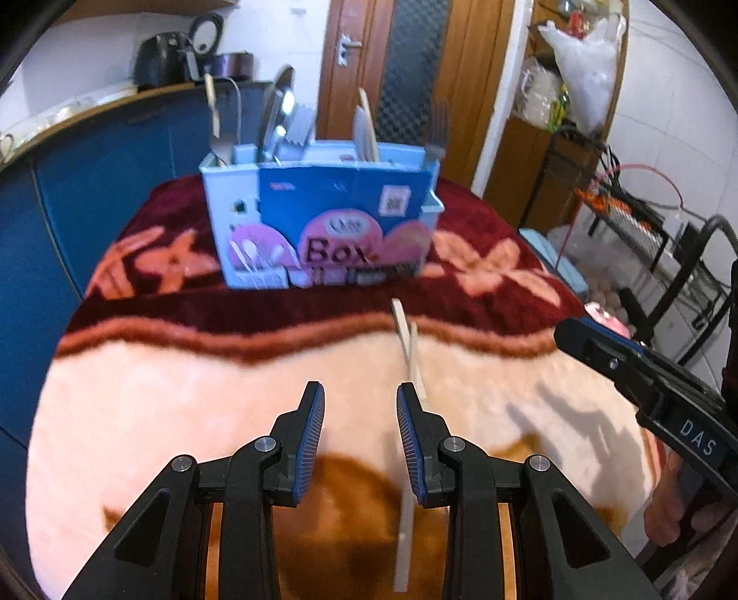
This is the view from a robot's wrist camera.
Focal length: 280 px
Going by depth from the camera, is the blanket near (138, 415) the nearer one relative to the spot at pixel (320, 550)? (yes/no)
No.
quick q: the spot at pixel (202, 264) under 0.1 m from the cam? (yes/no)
No.
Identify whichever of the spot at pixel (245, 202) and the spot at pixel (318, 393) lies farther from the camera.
I think the spot at pixel (245, 202).
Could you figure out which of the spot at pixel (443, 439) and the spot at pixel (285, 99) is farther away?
The spot at pixel (285, 99) lies farther out.
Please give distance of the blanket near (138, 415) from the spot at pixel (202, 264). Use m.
0.168 m
